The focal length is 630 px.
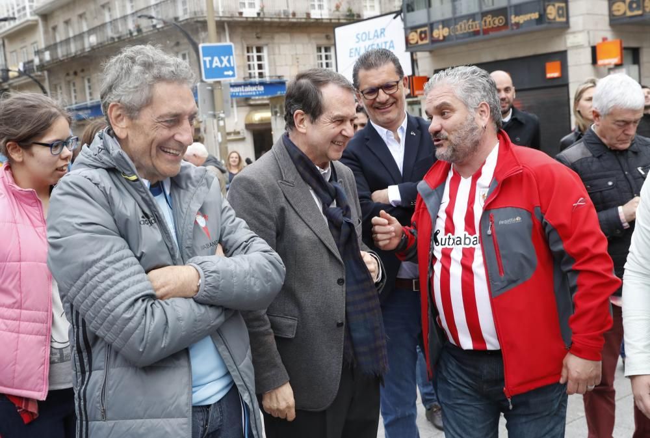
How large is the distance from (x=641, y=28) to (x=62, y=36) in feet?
117

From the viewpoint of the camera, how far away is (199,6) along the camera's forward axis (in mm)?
29812

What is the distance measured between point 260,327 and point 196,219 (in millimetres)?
537

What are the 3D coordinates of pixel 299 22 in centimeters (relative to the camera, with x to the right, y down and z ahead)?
(-125, -981, 3125)

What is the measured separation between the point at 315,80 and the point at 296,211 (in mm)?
578

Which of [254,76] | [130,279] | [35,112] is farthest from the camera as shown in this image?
[254,76]

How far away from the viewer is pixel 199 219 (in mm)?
2180

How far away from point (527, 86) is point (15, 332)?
17.7 metres

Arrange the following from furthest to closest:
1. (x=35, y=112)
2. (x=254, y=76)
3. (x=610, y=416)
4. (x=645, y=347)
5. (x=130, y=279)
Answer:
(x=254, y=76) > (x=610, y=416) > (x=35, y=112) > (x=645, y=347) > (x=130, y=279)

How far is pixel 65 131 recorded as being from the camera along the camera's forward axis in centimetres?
270

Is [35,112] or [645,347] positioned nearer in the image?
[645,347]

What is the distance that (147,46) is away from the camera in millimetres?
2150

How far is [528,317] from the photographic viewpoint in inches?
96.6

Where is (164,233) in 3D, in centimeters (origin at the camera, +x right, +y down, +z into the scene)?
(-52, 5, 203)

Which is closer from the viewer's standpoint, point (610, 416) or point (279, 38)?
point (610, 416)

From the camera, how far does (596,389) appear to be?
347cm

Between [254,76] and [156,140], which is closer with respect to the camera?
[156,140]

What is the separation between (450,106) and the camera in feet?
8.55

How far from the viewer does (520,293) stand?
245cm

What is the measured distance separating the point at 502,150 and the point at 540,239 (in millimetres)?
412

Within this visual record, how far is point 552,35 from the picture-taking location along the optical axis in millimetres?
17234

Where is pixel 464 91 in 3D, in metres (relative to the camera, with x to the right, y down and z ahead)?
(0.58, -0.53, 2.60)

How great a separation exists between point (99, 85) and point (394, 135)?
5.63ft
